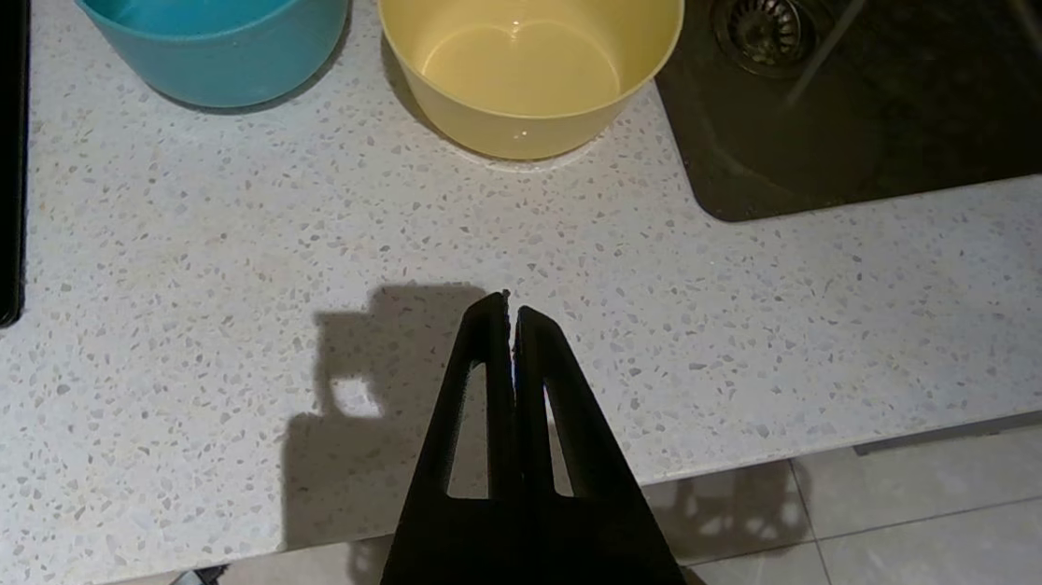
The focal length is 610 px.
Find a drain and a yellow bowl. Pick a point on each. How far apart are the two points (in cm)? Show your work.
Drain: pixel (766, 29), depth ≈ 31.8 cm
Yellow bowl: pixel (525, 68), depth ≈ 29.8 cm
Difference in the image plane ≈ 13.3 cm
Depth difference = 31.8 − 29.8 = 2.0 cm
Straight-line distance = √(difference in the image plane² + depth difference²) = √(13.3² + 2.0²) = 13.4 cm
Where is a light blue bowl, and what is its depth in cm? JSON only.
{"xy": [226, 52], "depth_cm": 24.2}
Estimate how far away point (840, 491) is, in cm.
101.1
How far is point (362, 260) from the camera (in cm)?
26.7
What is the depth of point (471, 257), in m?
0.270
